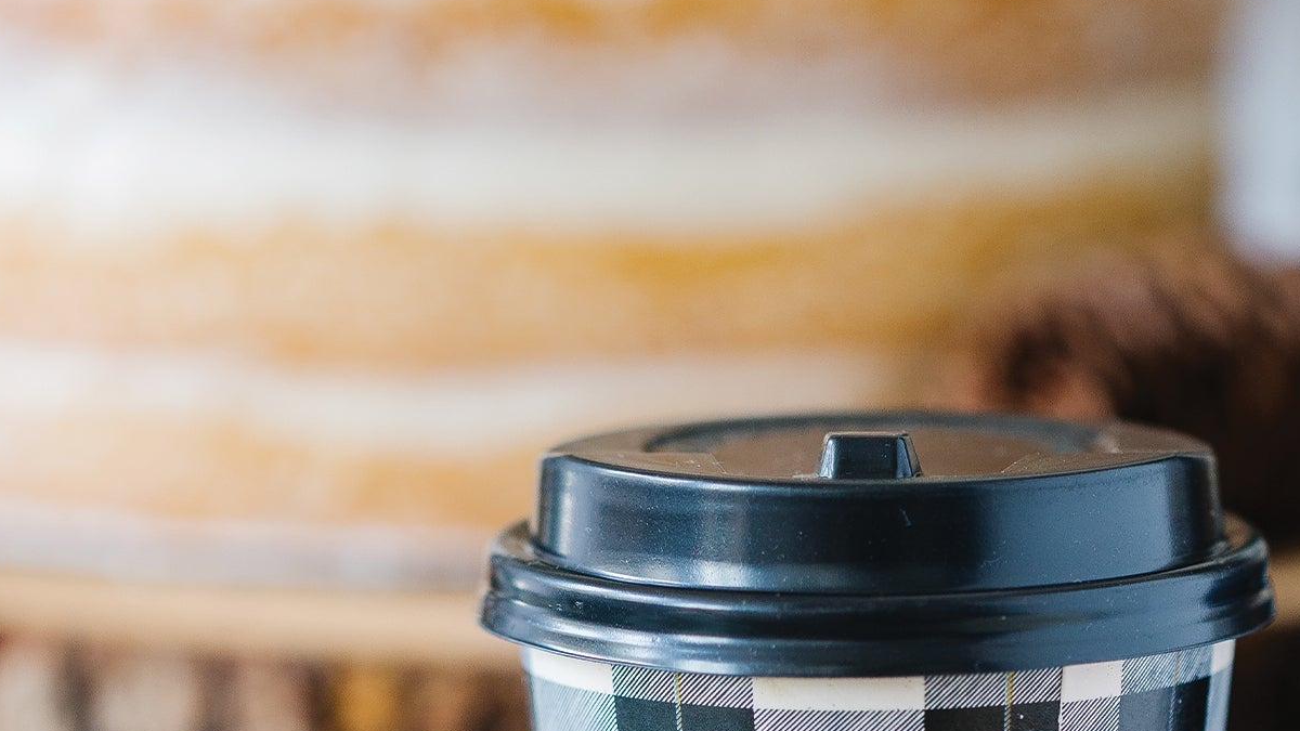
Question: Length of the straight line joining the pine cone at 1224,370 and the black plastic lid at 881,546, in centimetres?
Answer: 24.9 centimetres

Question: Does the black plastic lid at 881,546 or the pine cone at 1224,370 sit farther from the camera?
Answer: The pine cone

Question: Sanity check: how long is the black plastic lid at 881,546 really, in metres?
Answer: 0.082 metres

